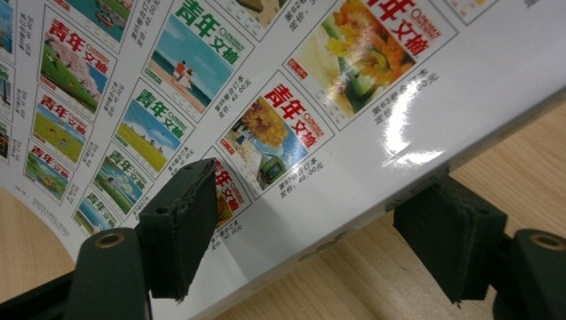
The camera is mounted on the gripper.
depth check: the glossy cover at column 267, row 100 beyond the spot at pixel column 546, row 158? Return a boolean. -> false
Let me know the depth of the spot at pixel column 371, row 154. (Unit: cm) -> 8.8 cm
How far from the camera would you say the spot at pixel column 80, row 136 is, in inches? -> 5.9 in
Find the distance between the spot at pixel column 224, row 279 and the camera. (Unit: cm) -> 10.2 cm
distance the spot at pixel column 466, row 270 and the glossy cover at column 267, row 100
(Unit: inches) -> 2.6 in
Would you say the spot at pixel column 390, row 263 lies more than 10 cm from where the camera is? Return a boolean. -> true
